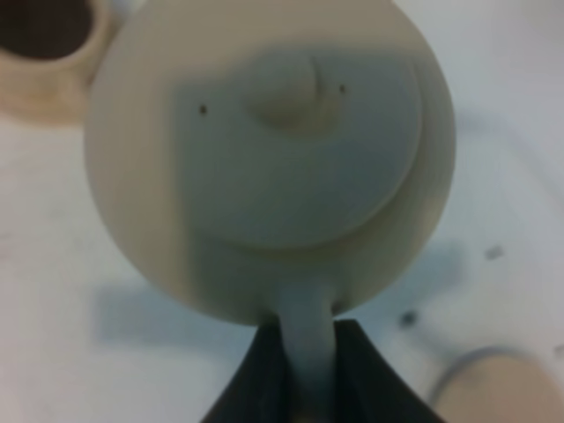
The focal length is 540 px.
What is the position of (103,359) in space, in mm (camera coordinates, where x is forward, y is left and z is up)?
(237, 79, -64)

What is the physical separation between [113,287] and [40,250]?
34 mm

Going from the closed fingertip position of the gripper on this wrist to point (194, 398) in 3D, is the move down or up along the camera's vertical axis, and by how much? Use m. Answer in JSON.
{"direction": "down", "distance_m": 0.056}

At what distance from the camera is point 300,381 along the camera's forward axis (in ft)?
0.333

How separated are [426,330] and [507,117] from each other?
0.466 feet

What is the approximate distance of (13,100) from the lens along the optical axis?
22.9 centimetres

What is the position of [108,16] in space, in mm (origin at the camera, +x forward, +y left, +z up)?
(249, 81, 90)

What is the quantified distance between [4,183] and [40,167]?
0.051ft

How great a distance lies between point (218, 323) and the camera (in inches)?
10.15

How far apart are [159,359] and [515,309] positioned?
0.210 meters

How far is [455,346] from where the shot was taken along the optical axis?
0.305 m

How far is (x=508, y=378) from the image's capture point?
315mm

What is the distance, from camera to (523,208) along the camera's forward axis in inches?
13.14

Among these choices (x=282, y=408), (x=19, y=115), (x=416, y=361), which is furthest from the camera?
(x=416, y=361)

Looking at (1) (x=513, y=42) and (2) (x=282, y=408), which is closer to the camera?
(2) (x=282, y=408)

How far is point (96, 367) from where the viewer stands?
0.775 ft

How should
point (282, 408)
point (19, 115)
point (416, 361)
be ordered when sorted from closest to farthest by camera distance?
point (282, 408)
point (19, 115)
point (416, 361)

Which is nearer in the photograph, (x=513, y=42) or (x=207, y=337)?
(x=207, y=337)

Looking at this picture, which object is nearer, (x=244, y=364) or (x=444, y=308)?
(x=244, y=364)

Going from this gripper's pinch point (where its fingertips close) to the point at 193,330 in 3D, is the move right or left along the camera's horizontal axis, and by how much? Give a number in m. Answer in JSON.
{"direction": "left", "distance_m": 0.045}

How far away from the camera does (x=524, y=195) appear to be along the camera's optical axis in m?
0.335

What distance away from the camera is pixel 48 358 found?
229 millimetres

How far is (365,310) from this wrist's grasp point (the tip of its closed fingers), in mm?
172

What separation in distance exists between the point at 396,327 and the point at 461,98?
0.467 ft

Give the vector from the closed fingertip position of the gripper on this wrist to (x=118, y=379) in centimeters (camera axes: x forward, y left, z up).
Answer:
(11.9, 7.6, -4.4)

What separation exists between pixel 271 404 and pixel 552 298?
302 millimetres

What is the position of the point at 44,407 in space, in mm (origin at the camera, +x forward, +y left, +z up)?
(227, 101, -82)
